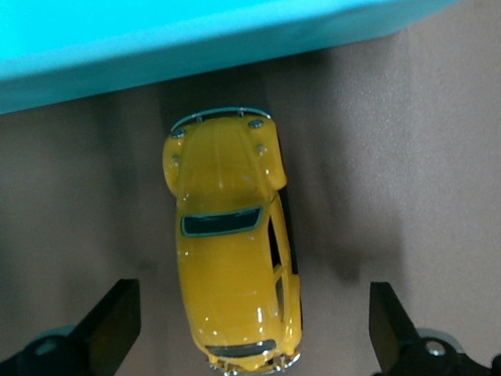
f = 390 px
Prompt: Is the yellow beetle car within a radius of 8cm around the gripper fingertips?
[A] No
[B] Yes
Response: B

